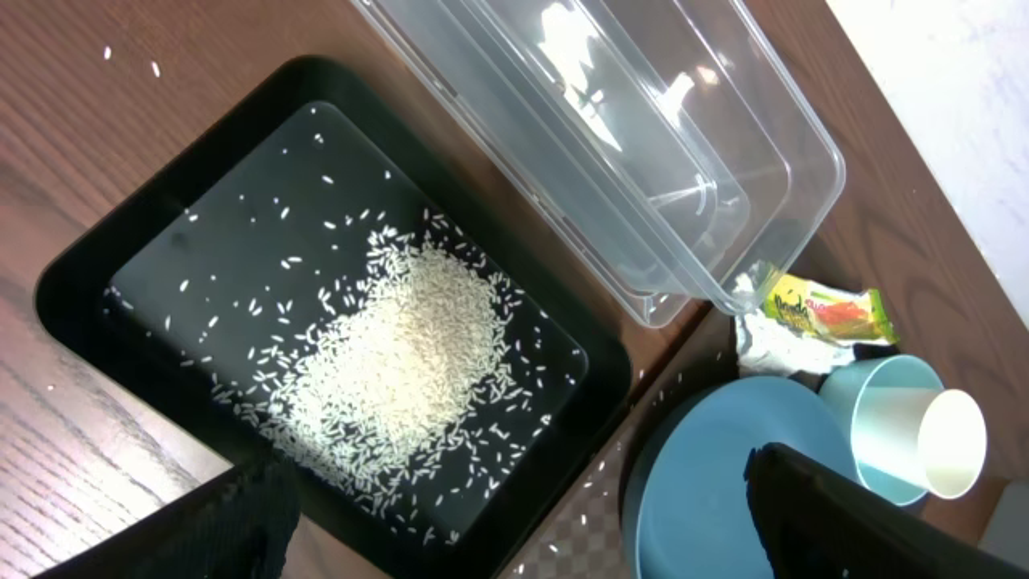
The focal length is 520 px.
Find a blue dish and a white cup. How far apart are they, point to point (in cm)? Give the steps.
Blue dish: pixel (687, 523), depth ≈ 39.1 cm
White cup: pixel (920, 427), depth ≈ 36.2 cm
Offset in the image plane ≈ 17.4 cm
Depth offset = 39.1 - 36.2 = 2.9 cm
Distance = √(offset in the image plane² + depth offset²) = √(17.4² + 2.9²) = 17.6 cm
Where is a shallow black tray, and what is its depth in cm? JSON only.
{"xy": [102, 332], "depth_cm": 26.1}
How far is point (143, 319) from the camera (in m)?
0.269
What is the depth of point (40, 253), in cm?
25.6
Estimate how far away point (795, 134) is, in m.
0.321
